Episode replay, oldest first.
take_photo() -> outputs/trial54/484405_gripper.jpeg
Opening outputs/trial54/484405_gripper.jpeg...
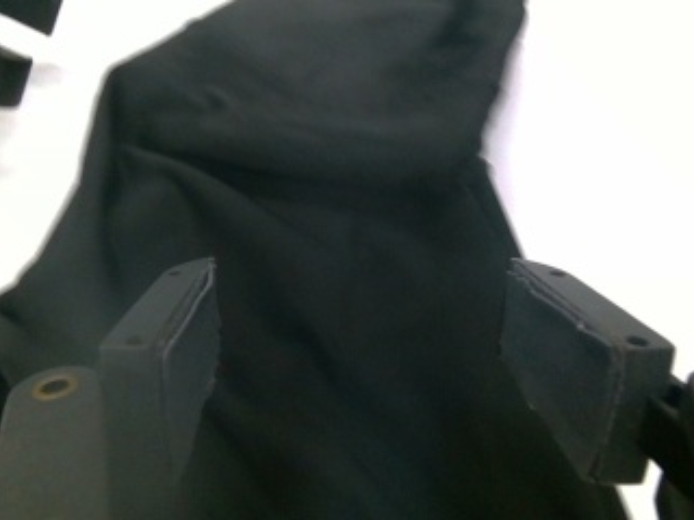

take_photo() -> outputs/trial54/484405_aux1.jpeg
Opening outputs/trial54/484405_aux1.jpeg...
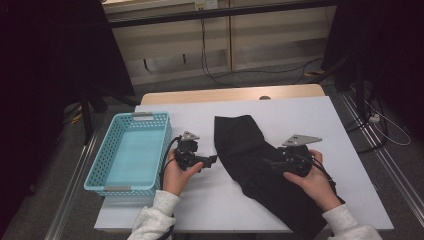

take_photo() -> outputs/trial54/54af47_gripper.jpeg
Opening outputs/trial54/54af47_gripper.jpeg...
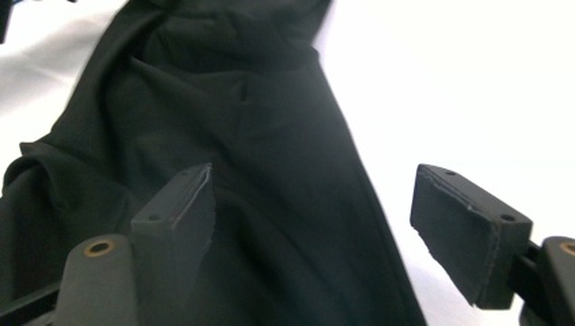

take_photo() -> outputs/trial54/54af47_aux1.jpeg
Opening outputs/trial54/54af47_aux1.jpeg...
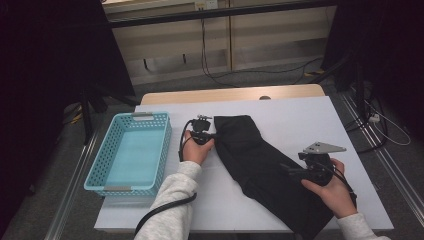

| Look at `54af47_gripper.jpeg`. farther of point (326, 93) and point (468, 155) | point (326, 93) |
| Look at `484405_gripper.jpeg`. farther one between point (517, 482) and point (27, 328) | point (27, 328) |
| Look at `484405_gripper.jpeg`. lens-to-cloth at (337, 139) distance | 20.2 centimeters |
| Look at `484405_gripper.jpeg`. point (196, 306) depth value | 8.2 centimeters |
